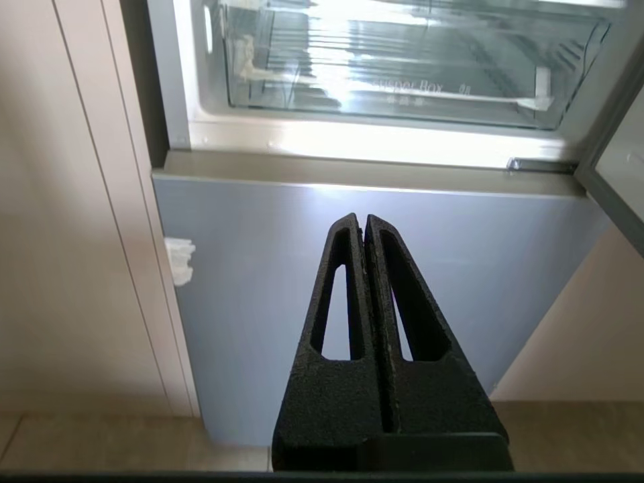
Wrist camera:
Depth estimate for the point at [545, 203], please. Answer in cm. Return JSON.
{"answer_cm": 58.8}
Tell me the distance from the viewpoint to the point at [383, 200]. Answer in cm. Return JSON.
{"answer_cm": 56.5}
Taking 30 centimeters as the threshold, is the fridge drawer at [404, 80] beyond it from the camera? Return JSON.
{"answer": true}
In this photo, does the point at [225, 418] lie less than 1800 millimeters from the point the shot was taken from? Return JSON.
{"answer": true}
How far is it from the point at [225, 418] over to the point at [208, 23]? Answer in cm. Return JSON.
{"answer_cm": 76.5}
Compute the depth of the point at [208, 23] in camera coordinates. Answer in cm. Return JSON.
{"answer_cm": 48.3}
